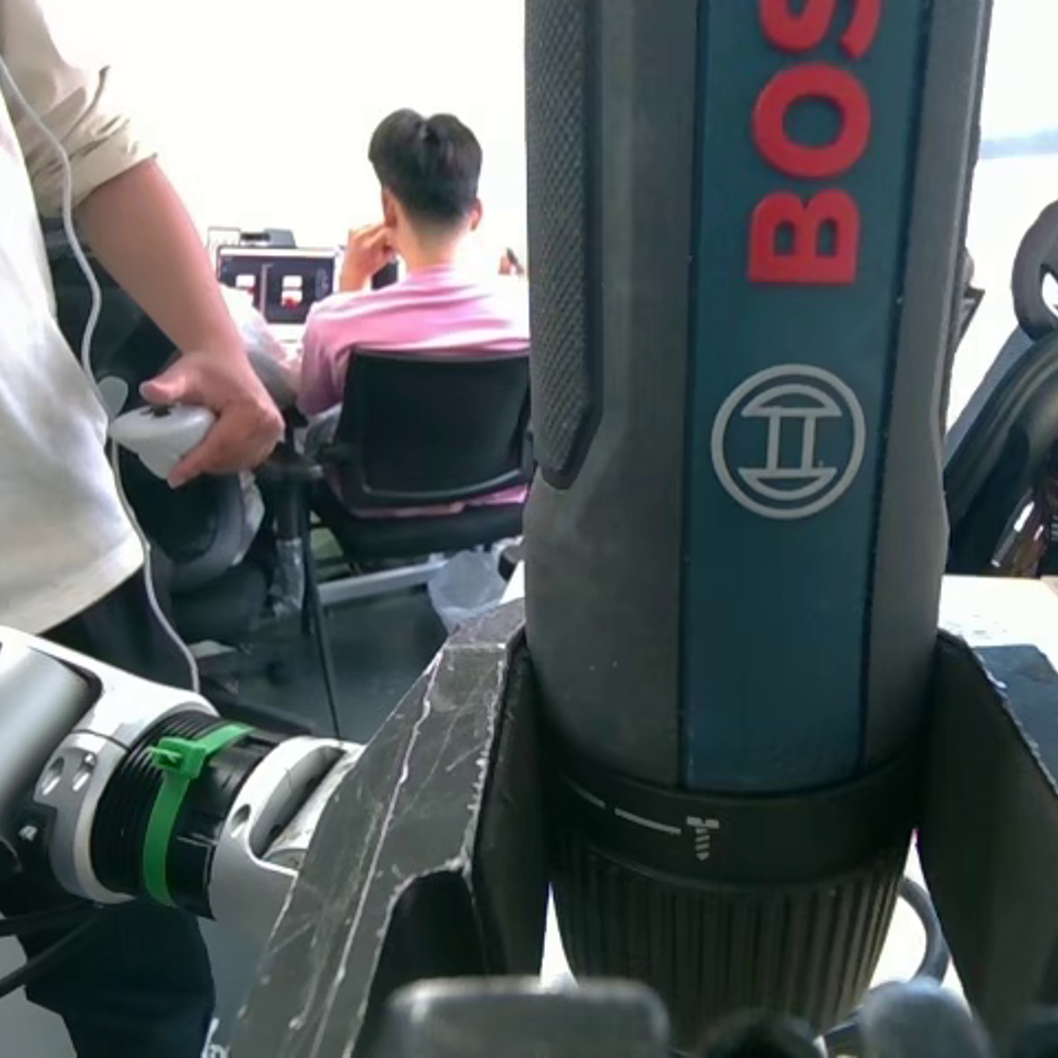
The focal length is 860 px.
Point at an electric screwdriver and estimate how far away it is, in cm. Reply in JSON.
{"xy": [743, 285], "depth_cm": 6.1}
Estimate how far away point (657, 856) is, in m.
0.08
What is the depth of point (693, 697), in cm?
7.1
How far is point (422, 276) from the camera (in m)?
1.51
